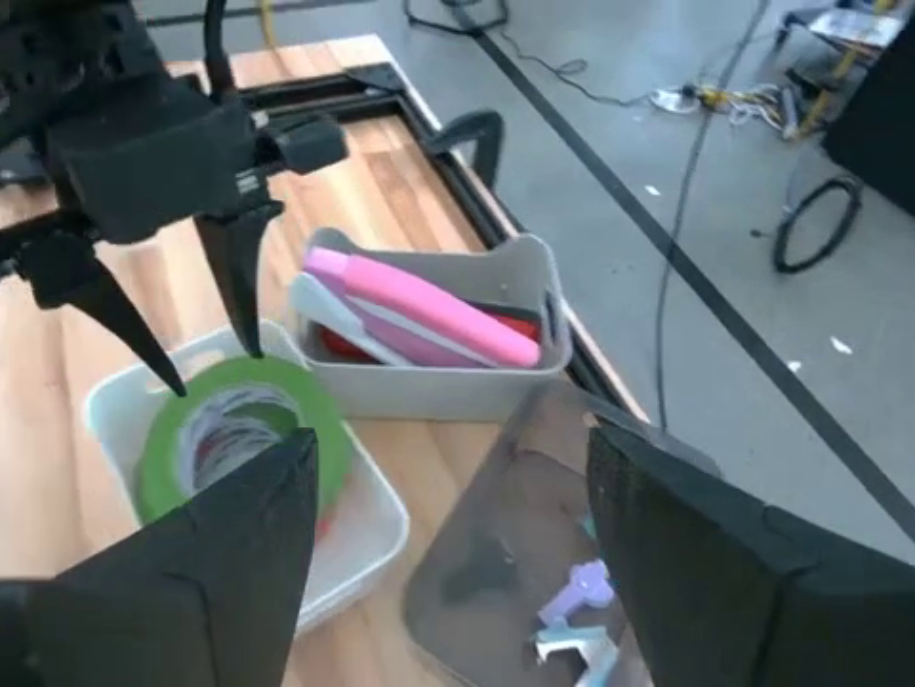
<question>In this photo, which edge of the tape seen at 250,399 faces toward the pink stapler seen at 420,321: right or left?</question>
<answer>Right.</answer>
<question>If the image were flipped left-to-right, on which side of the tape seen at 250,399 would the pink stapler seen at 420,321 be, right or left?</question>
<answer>Left.</answer>
